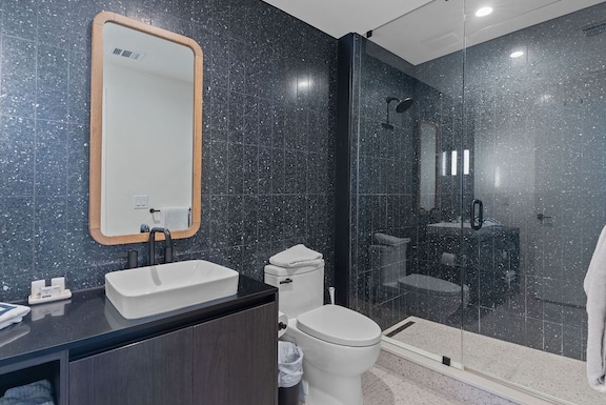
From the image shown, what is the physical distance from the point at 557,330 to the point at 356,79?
2373mm

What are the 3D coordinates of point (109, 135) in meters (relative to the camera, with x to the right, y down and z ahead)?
(-0.90, -0.32, 1.48)

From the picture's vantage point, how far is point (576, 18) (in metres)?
2.12

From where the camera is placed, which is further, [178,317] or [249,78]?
[249,78]

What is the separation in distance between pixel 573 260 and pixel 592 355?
155 cm

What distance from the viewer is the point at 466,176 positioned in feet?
8.33

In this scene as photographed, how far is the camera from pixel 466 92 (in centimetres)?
256

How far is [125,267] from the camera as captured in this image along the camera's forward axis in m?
1.54

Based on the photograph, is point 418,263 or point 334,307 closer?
point 334,307

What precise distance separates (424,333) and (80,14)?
9.61ft

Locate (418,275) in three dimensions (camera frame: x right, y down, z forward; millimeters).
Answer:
(963, 605, 2678)

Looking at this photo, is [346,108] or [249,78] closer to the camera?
[249,78]

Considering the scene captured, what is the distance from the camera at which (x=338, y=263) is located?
2.57m

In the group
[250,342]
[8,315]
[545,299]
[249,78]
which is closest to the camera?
[8,315]

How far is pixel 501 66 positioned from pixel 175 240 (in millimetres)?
2696

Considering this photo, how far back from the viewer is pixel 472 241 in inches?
101

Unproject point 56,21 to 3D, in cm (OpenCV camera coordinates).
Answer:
(-105, -77, 134)

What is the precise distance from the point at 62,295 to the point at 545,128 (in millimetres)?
3095

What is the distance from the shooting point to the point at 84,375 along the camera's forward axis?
3.26 ft

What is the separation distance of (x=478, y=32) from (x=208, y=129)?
2.14 metres

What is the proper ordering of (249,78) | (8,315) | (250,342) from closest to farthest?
1. (8,315)
2. (250,342)
3. (249,78)

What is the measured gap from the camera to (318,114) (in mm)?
2427

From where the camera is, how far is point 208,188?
181 cm
